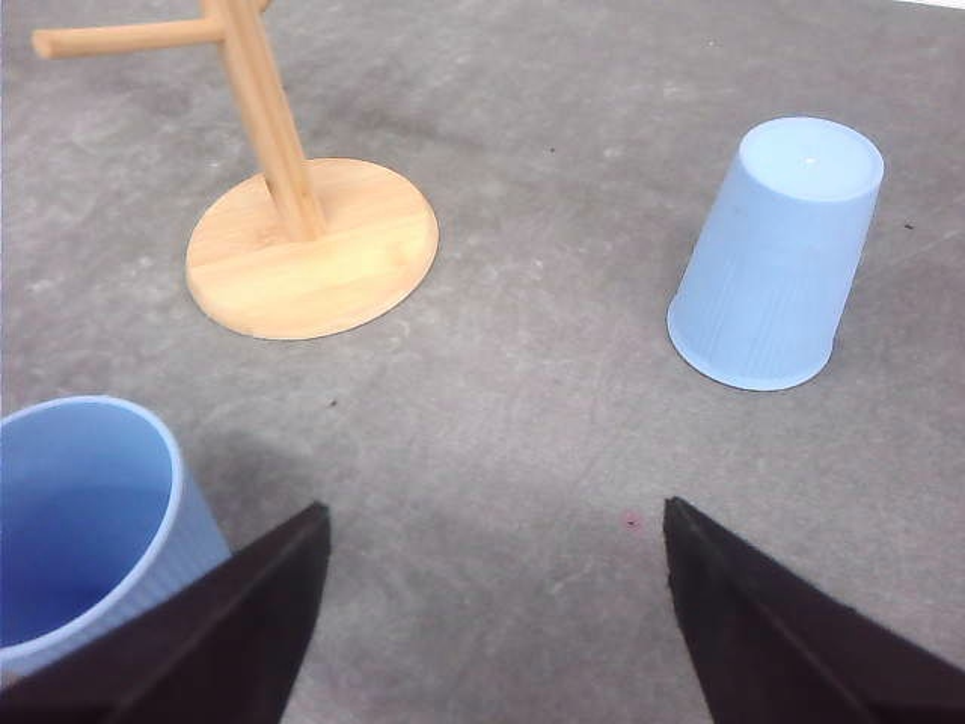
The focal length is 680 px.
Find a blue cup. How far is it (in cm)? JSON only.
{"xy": [756, 309], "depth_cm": 31.1}
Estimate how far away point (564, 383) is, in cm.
35.2
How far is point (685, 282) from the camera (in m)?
0.350
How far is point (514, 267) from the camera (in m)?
0.406
